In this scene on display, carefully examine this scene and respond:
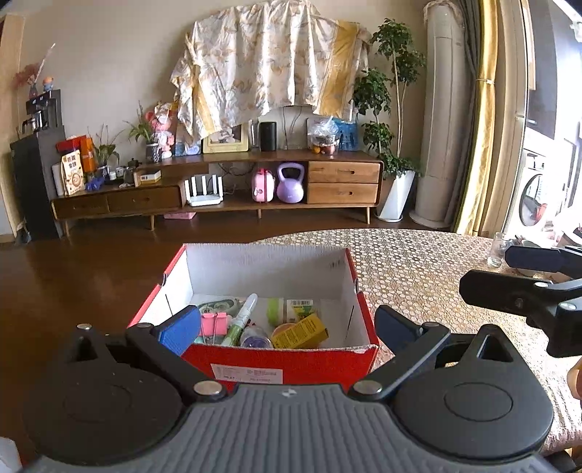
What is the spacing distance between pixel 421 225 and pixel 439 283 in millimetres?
1587

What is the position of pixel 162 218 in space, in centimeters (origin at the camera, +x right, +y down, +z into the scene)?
(-98.7, -18.7, 197.5)

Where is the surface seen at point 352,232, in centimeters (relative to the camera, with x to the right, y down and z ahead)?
(17.3, -2.6, 72.9)

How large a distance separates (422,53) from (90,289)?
2708 mm

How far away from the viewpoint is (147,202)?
1673mm

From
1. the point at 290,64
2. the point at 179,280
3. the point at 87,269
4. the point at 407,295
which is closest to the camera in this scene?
the point at 179,280

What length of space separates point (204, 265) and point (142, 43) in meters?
2.02

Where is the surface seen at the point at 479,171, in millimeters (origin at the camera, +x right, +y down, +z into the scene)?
(1301, -483, 1484)

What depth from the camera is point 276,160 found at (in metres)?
1.69

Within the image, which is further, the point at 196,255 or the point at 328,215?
the point at 328,215

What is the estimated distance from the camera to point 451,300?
0.47 meters

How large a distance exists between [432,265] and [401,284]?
0.13 metres

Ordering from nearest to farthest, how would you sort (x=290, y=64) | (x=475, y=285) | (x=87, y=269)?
(x=475, y=285) → (x=87, y=269) → (x=290, y=64)

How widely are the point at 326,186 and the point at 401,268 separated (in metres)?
1.26

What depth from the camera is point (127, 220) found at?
1939 mm

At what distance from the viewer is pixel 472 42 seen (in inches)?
45.54

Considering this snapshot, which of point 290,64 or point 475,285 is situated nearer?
point 475,285

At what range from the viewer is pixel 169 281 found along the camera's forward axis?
1.240 feet

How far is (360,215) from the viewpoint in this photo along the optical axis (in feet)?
6.70

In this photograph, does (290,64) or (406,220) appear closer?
(290,64)

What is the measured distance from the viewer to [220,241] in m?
1.71

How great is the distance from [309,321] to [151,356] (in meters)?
0.30

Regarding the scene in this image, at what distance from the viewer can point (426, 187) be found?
6.095 ft
